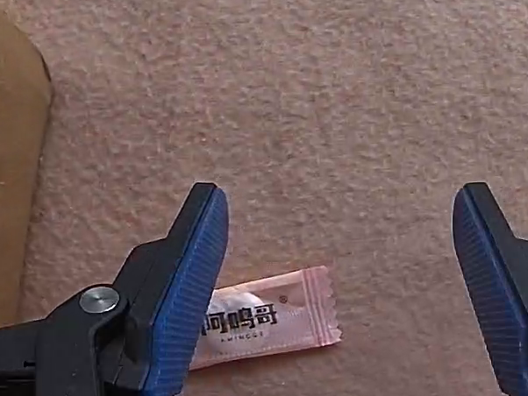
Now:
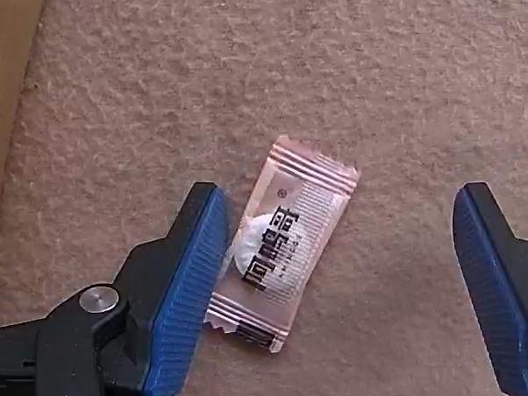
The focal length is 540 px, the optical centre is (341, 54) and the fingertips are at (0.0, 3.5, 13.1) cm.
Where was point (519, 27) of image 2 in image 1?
[490, 139]
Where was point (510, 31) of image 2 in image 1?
[480, 144]
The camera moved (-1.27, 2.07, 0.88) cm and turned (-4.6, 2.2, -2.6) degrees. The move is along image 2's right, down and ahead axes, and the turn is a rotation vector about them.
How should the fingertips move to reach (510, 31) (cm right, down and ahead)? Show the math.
In image 1: (480, 144)
Lens distortion: small
Without the rotation = (480, 144) rotated by (4.6, -2.2, 2.6) degrees = (454, 105)
Disparity in y = 105 − 31 = 74 px
Pixels from centre = 105 − 54 = 51 px
Depth = (focal length × move down − pixels from centre × move ahead) / disparity = (540 × 2.07 − 51 × 0.88) / 74 = (1117.8 − 44.88) / 74 = 1072.92 / 74 = 14.5 cm
Right of the camera ≈ 4.7 cm
Down from the camera ≈ -0.7 cm
From the fingertips = (right, down, depth) − fingertips = (4.7, -0.7, 14.5) − (0.0, 3.5, 13.1) = (4.7, -4.2, 1.4) cm
Between the fingers? no
